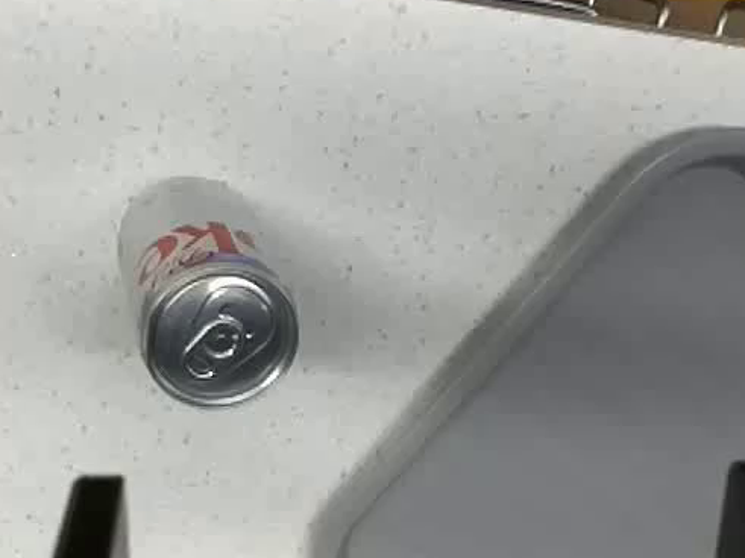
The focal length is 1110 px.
- open gripper how much for the can? I need it in mm. Answer in a sentence.
- I'd say 49 mm.
- In the actual world, the can at (216, 320) is how far from the gray tray at (722, 331)? I need it in mm. Tell me briefly.
- Estimated: 295 mm.
